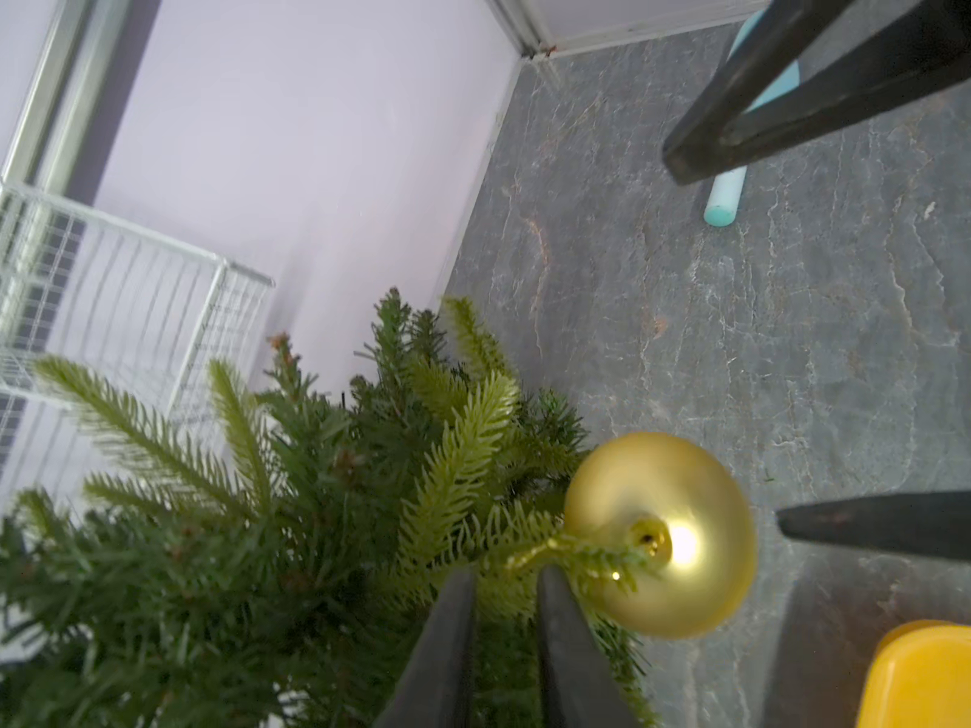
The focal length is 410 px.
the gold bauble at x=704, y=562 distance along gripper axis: 0.011 meters
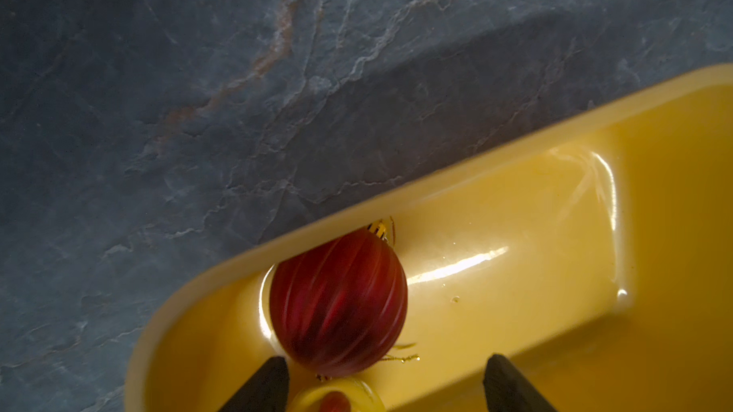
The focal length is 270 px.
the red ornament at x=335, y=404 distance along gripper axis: 0.015 meters
